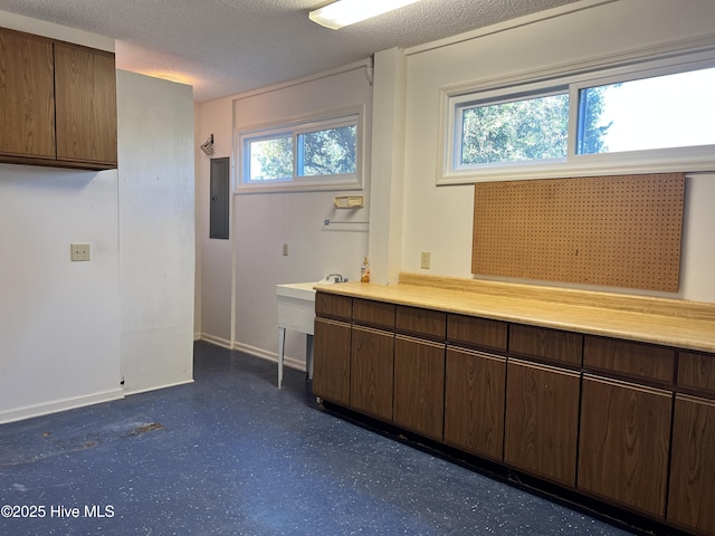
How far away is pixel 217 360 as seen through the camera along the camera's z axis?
478 centimetres

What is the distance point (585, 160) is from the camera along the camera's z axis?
2.79m

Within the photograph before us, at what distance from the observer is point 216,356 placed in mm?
4902

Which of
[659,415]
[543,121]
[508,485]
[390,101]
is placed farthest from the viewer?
[390,101]

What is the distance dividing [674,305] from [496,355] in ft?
3.02

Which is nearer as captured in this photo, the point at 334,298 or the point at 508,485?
the point at 508,485

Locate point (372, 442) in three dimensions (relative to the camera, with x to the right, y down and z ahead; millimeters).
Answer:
(93, 1079, 3014)

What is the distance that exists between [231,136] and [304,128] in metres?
1.05

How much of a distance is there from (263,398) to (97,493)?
1.50 m

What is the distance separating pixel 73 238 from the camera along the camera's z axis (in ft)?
11.2

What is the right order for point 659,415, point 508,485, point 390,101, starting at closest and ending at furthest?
point 659,415 → point 508,485 → point 390,101

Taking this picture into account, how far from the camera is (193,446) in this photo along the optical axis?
9.47 feet

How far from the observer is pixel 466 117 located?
3.42 metres

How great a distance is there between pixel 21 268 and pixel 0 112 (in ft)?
3.25

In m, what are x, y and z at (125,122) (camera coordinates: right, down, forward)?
(-1.72, -1.08, 3.63)

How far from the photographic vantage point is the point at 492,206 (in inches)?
125

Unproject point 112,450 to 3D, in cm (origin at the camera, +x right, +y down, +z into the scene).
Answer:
(-141, 105, 280)

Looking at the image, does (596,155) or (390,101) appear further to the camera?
(390,101)

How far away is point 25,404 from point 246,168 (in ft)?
9.35

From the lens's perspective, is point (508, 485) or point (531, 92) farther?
point (531, 92)

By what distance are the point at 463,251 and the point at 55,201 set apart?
280cm

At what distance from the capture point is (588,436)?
2.20 metres

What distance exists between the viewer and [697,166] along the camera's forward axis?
7.91 ft
